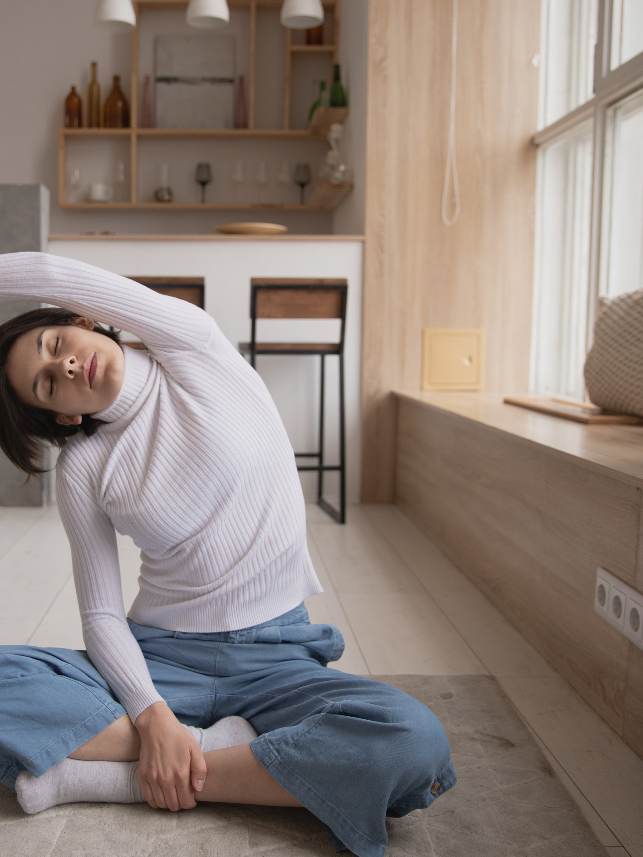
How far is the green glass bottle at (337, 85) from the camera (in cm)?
395.5
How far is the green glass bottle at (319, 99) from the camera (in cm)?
428.1
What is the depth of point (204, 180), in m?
4.762
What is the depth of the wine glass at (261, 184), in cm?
477.7
